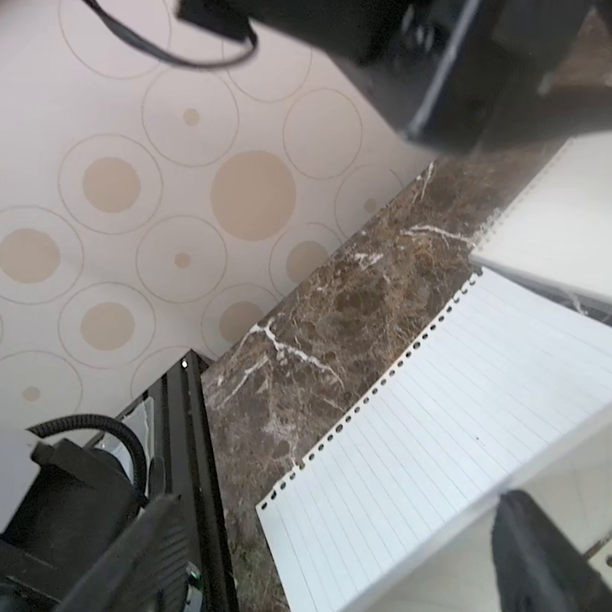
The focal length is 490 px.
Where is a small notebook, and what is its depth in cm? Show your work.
Location: (511, 366)
Edges: (270, 548), (578, 313)
Apparent size = √((578 − 270)² + (548 − 313)²) = 387 px
True size ≈ 25.5 cm
Distance = focal length × true size ÷ apparent size = 490 × 25.5 ÷ 387 = 32.3 cm
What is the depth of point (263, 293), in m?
0.636
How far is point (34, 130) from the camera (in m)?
0.500
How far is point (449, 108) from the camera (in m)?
0.085
